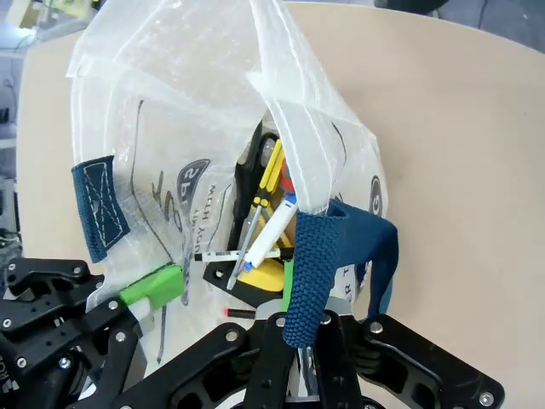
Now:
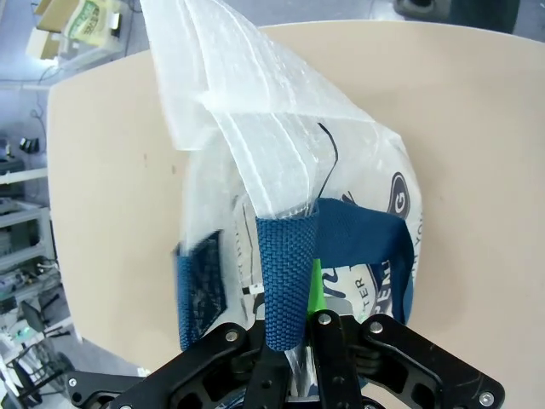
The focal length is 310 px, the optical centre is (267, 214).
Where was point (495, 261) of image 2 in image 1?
[453, 247]
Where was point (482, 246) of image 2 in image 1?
[441, 231]
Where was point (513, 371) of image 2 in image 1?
[469, 358]
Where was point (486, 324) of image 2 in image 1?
[443, 308]
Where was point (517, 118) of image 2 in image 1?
[484, 112]
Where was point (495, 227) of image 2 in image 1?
[455, 213]
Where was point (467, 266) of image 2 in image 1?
[425, 249]
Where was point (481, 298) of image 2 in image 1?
[438, 282]
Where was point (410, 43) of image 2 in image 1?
[385, 32]
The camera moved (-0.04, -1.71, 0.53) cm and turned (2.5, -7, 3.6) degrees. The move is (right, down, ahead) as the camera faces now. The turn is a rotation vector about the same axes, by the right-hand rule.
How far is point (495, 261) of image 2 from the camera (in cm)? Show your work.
In image 1: (453, 247)
Lens distortion: too large to triangulate
Depth by eye ~ 29.6 cm
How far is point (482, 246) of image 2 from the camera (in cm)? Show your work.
In image 1: (441, 231)
Lens distortion: too large to triangulate
Depth by eye ~ 30.2 cm
